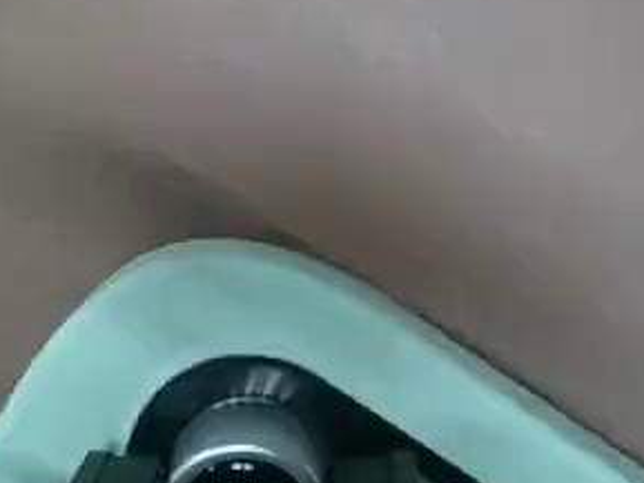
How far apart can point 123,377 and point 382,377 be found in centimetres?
5.1

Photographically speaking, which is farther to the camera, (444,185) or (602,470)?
(444,185)

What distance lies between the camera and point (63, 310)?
0.227 m

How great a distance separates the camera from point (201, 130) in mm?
218

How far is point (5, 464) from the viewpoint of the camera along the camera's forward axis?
174 mm

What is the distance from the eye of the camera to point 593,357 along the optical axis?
0.224m

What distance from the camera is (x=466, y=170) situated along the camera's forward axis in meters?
0.218

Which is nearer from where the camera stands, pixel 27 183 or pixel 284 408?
pixel 284 408

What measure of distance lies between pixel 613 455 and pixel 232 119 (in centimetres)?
11.8

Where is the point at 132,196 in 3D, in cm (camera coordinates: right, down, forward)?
(-4.9, -1.2, 22.1)

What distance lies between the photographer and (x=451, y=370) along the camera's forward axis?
0.169 metres

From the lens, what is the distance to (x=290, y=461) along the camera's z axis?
152mm

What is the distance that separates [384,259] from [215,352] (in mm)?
67

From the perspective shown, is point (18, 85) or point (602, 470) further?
point (18, 85)

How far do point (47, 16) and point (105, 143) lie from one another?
35 mm

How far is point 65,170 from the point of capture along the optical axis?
22.1 centimetres

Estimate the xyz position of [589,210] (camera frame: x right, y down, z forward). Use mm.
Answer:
(67, -8, 218)

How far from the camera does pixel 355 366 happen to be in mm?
169

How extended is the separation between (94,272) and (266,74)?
6.8cm

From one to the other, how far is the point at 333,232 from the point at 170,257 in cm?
6.4

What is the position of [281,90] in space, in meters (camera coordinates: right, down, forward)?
(-0.010, -0.038, 0.216)
